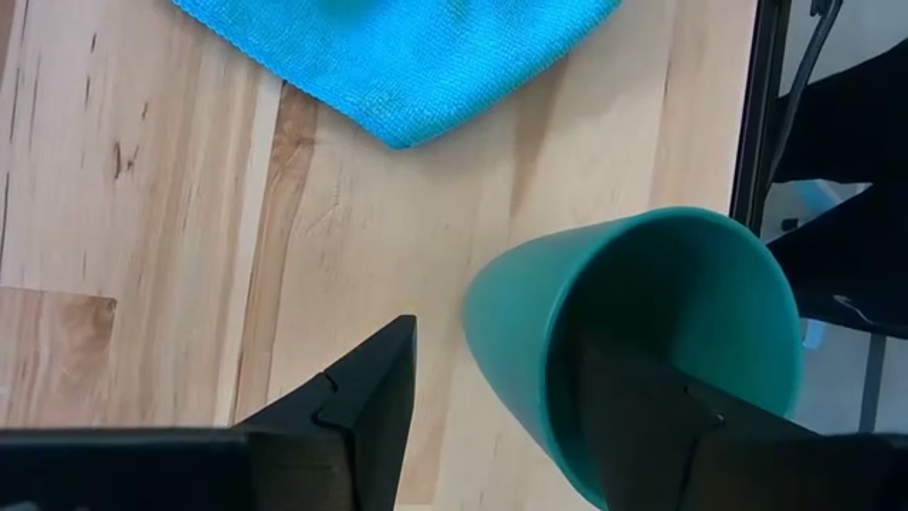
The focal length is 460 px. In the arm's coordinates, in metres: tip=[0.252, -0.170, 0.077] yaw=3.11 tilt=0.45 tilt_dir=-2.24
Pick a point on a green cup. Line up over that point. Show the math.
Green cup: at (667, 276)
Where the gripper would land: (418, 304)
Offset right in the image ≈ 0.060 m
Offset up in the image ≈ 0.014 m
Image right, in the arm's axes = (cos(yaw), sin(yaw)) = (cos(3.11), sin(3.11)) = (-1.000, 0.032)
Image up, in the arm's axes = (-sin(yaw), cos(yaw)) = (-0.032, -1.000)
Move = offset right · image right + offset up · image up = 0.060 · (-1.000, 0.032) + 0.014 · (-0.032, -1.000) = (-0.060, -0.012) m
New position = tip + move = (0.252, -0.170) + (-0.060, -0.012) = (0.192, -0.182) m
Length of the move = √((-0.060)² + (-0.012)²) = 0.061 m
Lined up to begin with (within 0.02 m)? 0.061 ≥ 0.02, so no
